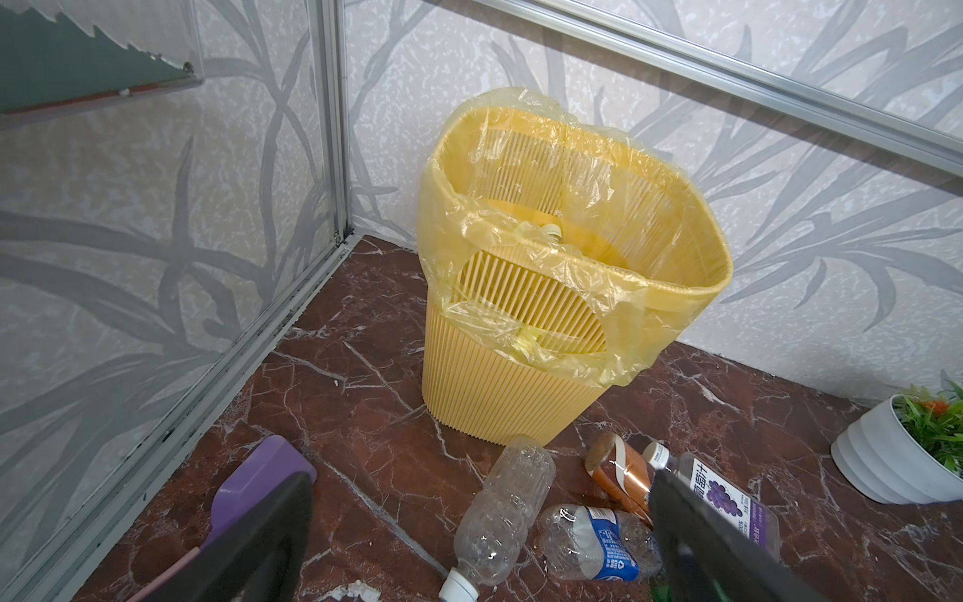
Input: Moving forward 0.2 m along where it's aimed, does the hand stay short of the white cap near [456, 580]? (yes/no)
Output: no
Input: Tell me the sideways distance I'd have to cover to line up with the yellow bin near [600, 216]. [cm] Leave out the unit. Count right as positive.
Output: 15.7
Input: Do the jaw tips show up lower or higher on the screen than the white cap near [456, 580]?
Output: higher
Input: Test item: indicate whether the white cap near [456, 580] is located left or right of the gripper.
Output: left
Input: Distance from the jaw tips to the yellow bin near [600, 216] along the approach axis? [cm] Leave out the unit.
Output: 36.2
